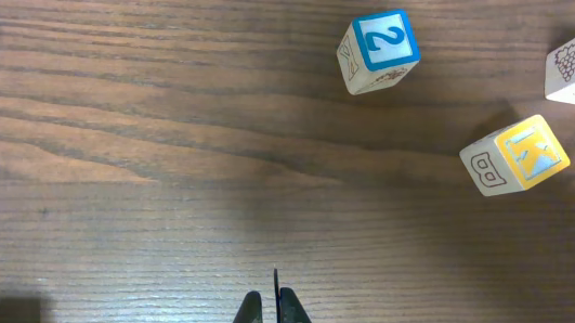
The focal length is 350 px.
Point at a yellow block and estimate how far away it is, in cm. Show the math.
Pixel: (528, 145)
Edges: (516, 124), (547, 177)
Span in pixels = √((547 − 516)² + (177 − 124)²) = 61 px
Real span ≈ 3.0 cm
Depth = focal length × real span ÷ span in pixels = 350 × 3.0 ÷ 61 = 17.2 cm
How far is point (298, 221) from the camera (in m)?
0.194
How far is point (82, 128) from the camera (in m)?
0.193
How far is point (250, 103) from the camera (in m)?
0.200
